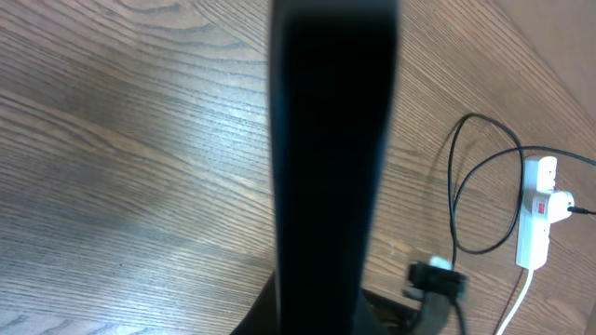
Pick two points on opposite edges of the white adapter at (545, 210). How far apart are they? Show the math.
True size ≈ 20.5 cm
Opposite edges: (539, 267), (552, 157)
Size in the image = √((552 - 539)² + (267 - 157)²) = 111 px
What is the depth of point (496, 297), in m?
0.55
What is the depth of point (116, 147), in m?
0.25
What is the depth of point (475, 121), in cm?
45.6
